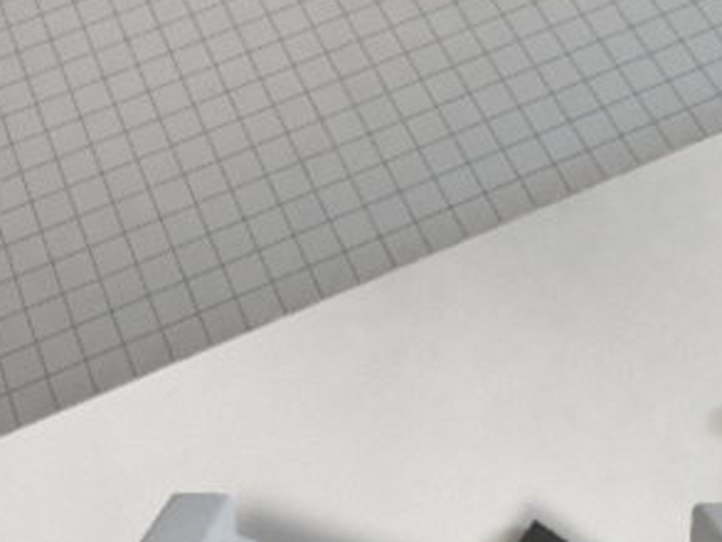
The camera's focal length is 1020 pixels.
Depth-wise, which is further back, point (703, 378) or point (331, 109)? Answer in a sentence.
Out of point (703, 378) and point (331, 109), the one further from the camera is point (331, 109).
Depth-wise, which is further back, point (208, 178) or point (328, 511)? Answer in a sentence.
Out of point (208, 178) and point (328, 511), the one further from the camera is point (208, 178).
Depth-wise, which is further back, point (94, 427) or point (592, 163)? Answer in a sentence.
Out of point (94, 427) and point (592, 163), the one further from the camera is point (592, 163).
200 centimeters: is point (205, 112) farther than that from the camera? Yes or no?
no
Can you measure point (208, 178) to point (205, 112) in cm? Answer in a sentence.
The distance separating point (208, 178) and point (205, 112) is roughly 8.3 centimeters.
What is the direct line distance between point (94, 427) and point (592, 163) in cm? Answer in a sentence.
The segment joining point (94, 427) and point (592, 163) has a length of 82.9 centimeters.
